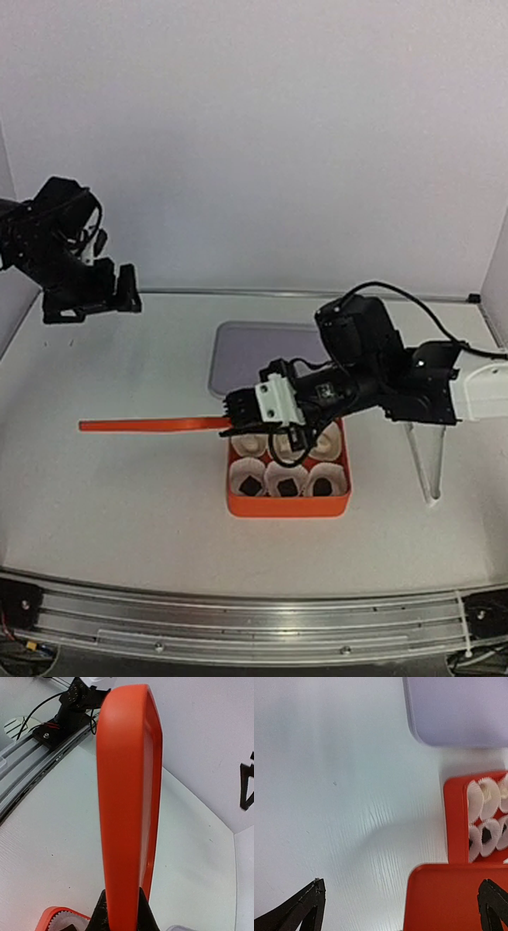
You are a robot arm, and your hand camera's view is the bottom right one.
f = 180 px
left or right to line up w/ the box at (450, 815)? It's right for the box at (450, 815).
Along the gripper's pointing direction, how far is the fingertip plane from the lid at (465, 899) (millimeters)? About 54mm, forward only.
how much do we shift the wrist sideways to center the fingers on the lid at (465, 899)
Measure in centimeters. Around 7.6cm right.
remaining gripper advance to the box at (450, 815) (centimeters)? 20.1cm ahead.
